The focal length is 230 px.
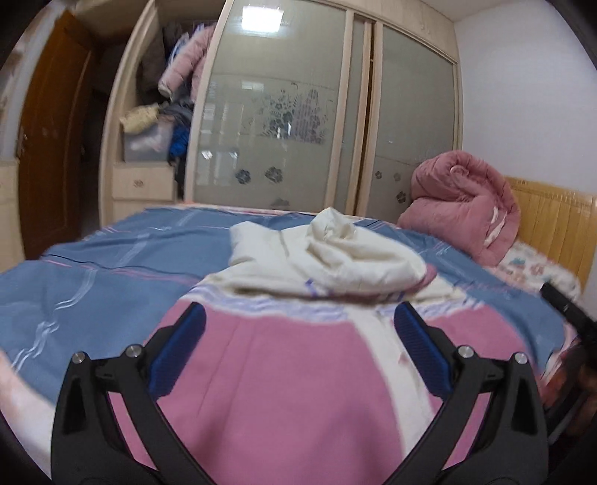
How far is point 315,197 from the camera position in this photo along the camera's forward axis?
127.1cm

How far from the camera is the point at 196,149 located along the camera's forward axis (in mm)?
1046

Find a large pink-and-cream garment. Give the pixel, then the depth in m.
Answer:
(291,373), 0.183 m

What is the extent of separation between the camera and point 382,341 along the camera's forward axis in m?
0.250

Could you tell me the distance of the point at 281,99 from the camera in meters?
1.075

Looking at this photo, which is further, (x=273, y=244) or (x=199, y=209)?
(x=199, y=209)

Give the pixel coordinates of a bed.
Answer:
[93,283]

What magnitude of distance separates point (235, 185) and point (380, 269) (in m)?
0.983

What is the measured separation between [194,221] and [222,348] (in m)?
0.623

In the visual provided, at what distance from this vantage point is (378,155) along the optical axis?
1.283 meters

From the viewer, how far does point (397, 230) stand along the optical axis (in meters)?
1.061

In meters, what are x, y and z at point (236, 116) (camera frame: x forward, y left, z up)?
(1.052, 0.325, 0.623)

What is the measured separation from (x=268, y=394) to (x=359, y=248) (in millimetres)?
294

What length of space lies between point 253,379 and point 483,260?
0.950m

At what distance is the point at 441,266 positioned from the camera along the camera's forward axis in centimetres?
61.7

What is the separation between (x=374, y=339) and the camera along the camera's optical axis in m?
0.255

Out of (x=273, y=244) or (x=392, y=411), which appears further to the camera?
(x=273, y=244)

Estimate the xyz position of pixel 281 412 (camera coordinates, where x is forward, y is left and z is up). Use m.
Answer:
(0.140, 0.014, -0.136)
